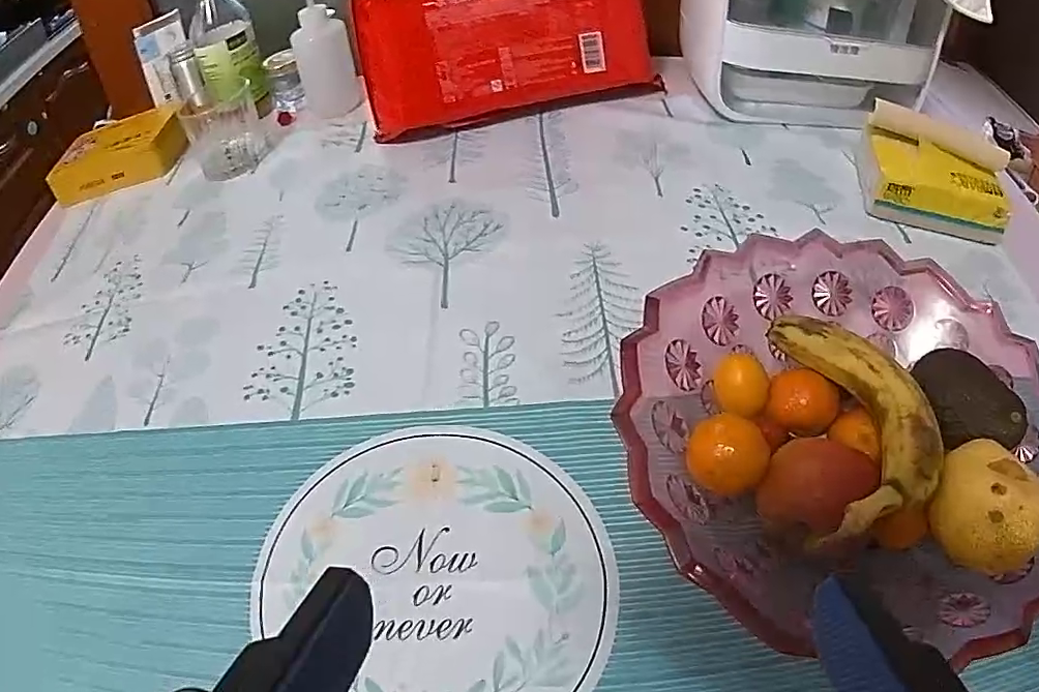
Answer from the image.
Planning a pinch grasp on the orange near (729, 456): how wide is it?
The true width of the orange near (729, 456) is 4.1 cm.
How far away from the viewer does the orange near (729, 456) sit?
Judging by eye, the orange near (729, 456) is 30.6 cm from the camera.
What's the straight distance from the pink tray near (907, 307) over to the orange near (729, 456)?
The straight-line distance between the pink tray near (907, 307) and the orange near (729, 456) is 18.2 cm.
